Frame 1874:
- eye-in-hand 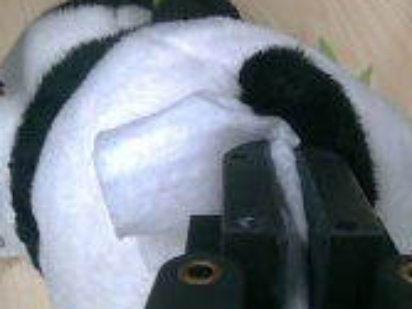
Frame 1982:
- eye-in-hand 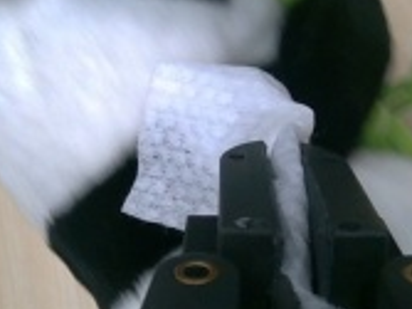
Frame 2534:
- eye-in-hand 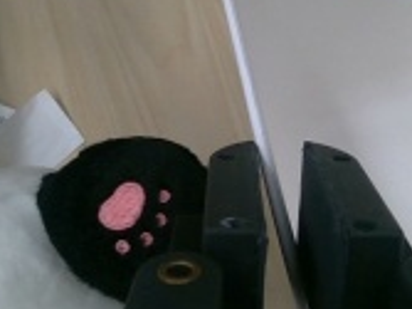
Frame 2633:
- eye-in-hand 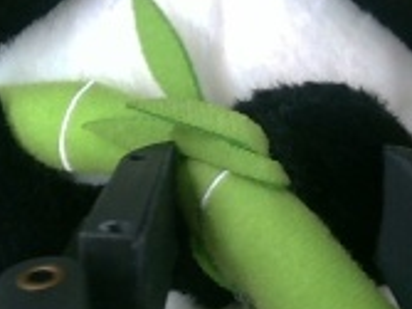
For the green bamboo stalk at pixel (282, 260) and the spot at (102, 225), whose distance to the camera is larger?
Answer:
the green bamboo stalk at pixel (282, 260)
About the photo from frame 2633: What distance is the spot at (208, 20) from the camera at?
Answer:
0.118 m
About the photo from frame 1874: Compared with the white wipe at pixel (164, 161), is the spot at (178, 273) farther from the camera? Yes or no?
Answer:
no
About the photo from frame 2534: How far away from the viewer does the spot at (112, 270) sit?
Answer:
0.144 m
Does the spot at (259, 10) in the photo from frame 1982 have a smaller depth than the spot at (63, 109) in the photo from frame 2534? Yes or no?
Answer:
yes
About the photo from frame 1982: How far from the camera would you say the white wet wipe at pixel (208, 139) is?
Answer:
0.106 m
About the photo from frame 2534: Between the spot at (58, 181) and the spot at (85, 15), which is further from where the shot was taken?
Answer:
the spot at (85, 15)
